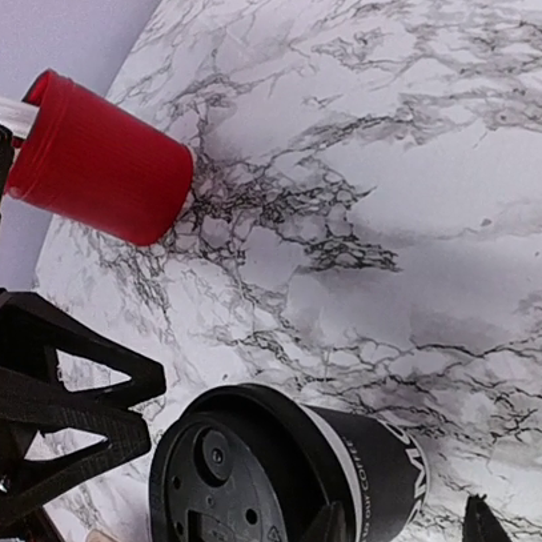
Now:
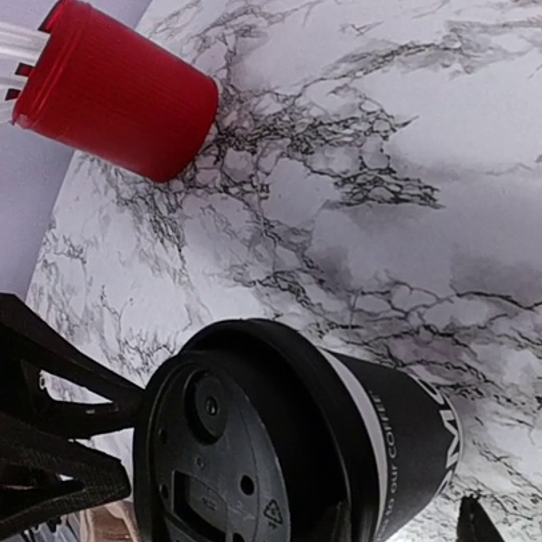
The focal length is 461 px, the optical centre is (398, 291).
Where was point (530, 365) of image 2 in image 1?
[484, 405]
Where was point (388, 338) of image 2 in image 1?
[359, 388]
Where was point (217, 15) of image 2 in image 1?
[188, 82]
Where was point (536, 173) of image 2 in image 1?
[481, 236]
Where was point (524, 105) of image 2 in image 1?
[469, 174]
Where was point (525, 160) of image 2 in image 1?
[472, 224]
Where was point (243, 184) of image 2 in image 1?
[220, 250]
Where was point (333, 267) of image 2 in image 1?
[307, 326]
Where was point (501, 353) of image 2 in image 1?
[458, 396]
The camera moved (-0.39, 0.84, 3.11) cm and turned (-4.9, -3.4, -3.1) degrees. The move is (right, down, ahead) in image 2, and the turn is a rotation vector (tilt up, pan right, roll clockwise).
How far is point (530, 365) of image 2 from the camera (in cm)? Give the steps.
Match in image 1: (484, 405)
Lens distortion: too large to triangulate
Depth by eye ≈ 19.4 cm
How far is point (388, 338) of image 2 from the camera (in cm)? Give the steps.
Match in image 1: (359, 388)
Lens distortion: small
With the camera's turn undone = (359, 388) rotated by (4.9, 3.4, 3.1) degrees = (383, 346)
Shift in y = 346 - 338 = 8 px, too small to triangulate
Depth by eye ≈ 22.8 cm
